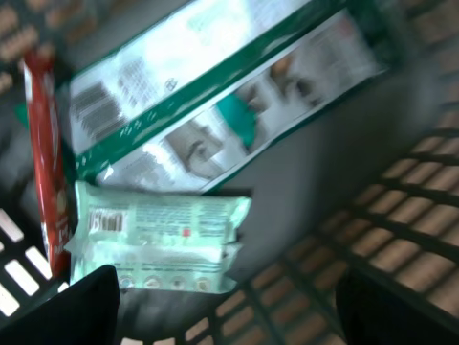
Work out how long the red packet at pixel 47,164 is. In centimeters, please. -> 17.0 cm.
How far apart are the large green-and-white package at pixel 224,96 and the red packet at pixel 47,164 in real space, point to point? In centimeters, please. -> 14.6 cm.
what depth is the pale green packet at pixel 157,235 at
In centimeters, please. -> 24.6 cm.
